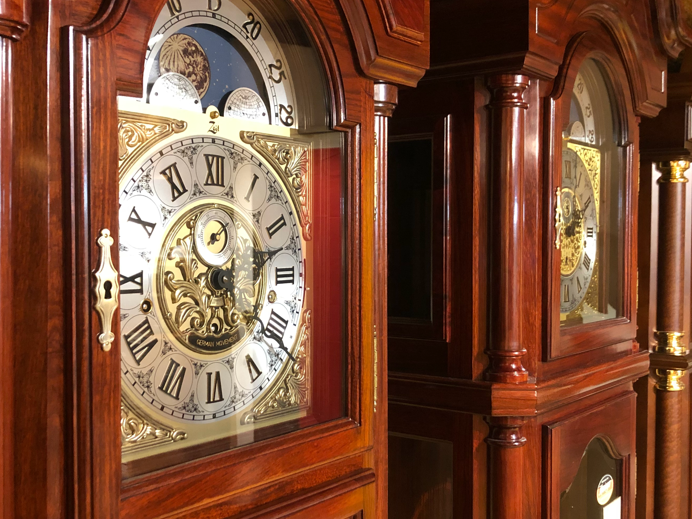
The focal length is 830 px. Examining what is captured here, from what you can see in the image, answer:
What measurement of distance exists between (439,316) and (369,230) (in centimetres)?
47

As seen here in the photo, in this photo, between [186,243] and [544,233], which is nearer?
[186,243]

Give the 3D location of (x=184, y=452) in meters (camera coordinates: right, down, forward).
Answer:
(-0.14, 0.17, 0.72)

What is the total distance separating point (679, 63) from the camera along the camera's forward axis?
98.2 inches

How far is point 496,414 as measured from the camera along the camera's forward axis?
1.29 meters

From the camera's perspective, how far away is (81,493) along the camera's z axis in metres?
0.62

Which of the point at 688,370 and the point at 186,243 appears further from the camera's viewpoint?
the point at 688,370

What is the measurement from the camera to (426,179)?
1369 mm

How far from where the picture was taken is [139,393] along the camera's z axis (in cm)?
69

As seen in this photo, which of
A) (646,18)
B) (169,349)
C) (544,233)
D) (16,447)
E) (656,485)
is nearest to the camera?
(16,447)

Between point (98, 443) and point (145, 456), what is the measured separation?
69 millimetres

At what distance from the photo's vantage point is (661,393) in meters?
2.00

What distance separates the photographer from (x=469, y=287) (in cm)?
131

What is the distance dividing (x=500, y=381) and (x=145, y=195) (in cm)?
75

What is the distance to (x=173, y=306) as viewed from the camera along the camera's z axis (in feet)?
2.40

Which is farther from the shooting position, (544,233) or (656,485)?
(656,485)

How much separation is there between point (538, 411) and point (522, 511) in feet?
0.55

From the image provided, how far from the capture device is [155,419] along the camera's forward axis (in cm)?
70

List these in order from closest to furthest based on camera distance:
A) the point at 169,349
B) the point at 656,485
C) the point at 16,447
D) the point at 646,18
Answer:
the point at 16,447 < the point at 169,349 < the point at 646,18 < the point at 656,485

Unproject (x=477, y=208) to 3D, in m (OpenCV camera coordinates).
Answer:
(0.21, -0.08, 1.31)

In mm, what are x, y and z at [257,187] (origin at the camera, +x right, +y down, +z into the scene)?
(-87, -71, 815)

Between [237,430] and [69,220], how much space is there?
27 cm

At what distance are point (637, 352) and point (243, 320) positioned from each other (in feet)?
3.53
